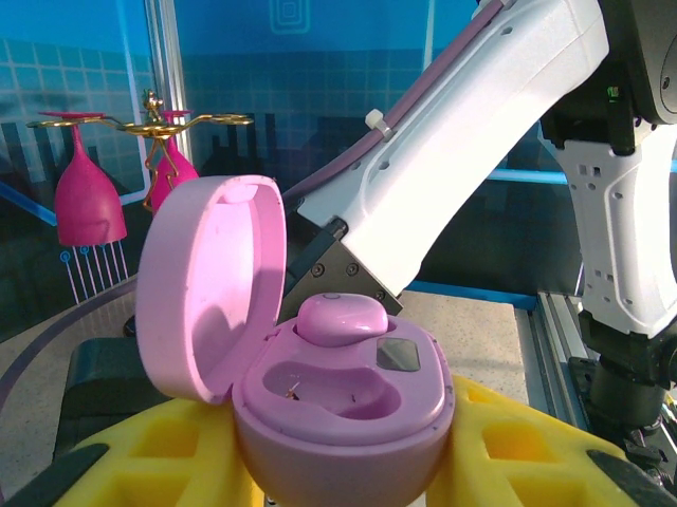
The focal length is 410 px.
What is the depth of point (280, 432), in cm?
6.1
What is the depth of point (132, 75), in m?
0.748
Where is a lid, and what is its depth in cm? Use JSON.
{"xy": [209, 282], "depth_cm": 8.1}
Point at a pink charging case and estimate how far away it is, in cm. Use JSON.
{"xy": [340, 391], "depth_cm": 7.4}
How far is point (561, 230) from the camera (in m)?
0.690
